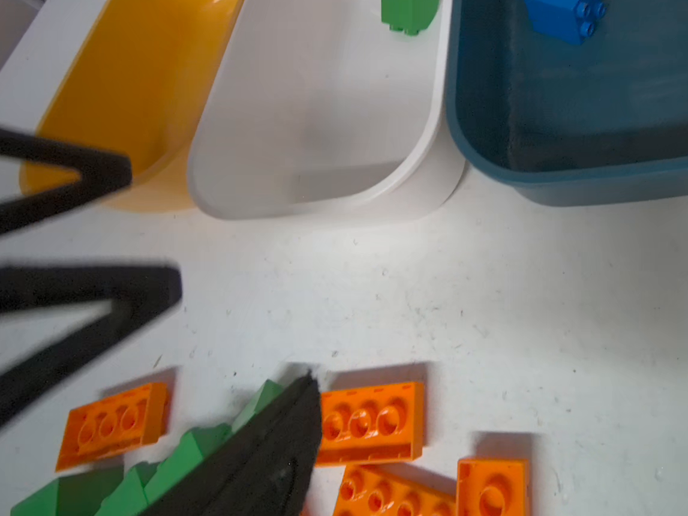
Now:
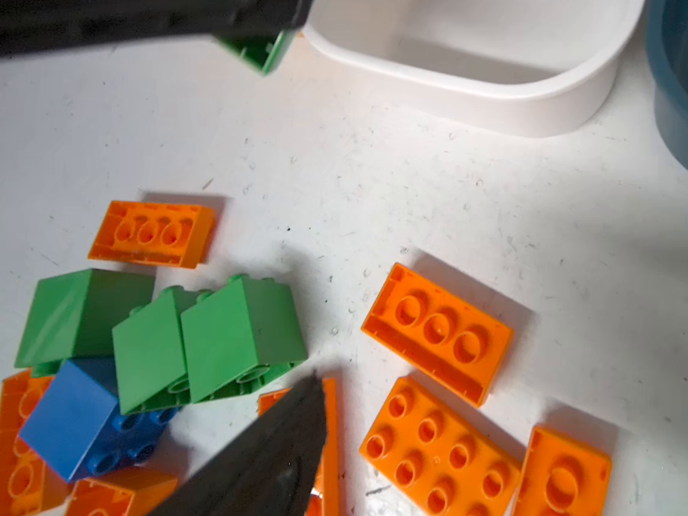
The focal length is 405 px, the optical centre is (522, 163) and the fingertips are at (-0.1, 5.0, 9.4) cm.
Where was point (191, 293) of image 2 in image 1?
[154, 464]
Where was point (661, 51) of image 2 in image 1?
[458, 129]
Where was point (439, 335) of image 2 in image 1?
[365, 428]
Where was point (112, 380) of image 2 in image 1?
out of view
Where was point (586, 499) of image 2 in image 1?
[514, 505]
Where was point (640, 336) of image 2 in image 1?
[533, 349]
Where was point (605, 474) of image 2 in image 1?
[526, 477]
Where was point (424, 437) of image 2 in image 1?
[374, 508]
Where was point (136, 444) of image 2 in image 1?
out of view
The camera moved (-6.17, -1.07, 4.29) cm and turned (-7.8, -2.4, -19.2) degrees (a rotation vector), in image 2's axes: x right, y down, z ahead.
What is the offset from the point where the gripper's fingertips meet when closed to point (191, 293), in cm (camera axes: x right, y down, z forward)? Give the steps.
In image 1: (154, 464)
Lens distortion: small
With the camera's turn undone = (154, 464) rotated by (7.8, 2.4, 19.2) degrees = (145, 261)
Disparity in x = 145 - 191 = -46 px
Pixels from centre = 145 - 522 = -377 px
Depth = (focal length × move right - pixels from centre × move ahead) / disparity = (405 × (-6.17) - (-377) × 4.29) / (-46) = (-2498.85 - (-1617.33)) / (-46) = -881.52 / (-46) = 19.2 cm
Right of the camera ≈ -15.8 cm
Down from the camera ≈ 5.8 cm
From the fingertips = (right, down, depth) - fingertips = (-15.8, 5.8, 19.2) - (-0.1, 5.0, 9.4) = (-15.7, 0.8, 9.8) cm
Is that point where the fingertips would close? no
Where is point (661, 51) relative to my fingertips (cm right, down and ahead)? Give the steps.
In image 1: (458, 129)
Lens distortion: small
With the camera's turn undone = (458, 129) rotated by (7.8, 2.4, 19.2) degrees = (498, 57)
Disparity in x = 498 - 661 = -163 px
Pixels from centre = 498 - 522 = -24 px
Depth = (focal length × move right - pixels from centre × move ahead) / disparity = (405 × (-6.17) - (-24) × 4.29) / (-163) = (-2498.85 - (-102.96)) / (-163) = -2395.89 / (-163) = 14.7 cm
Right of the camera ≈ 5.1 cm
Down from the camera ≈ -3.8 cm
From the fingertips = (right, down, depth) - fingertips = (5.1, -3.8, 14.7) - (-0.1, 5.0, 9.4) = (5.2, -8.8, 5.3) cm
Is that point where the fingertips would close? no
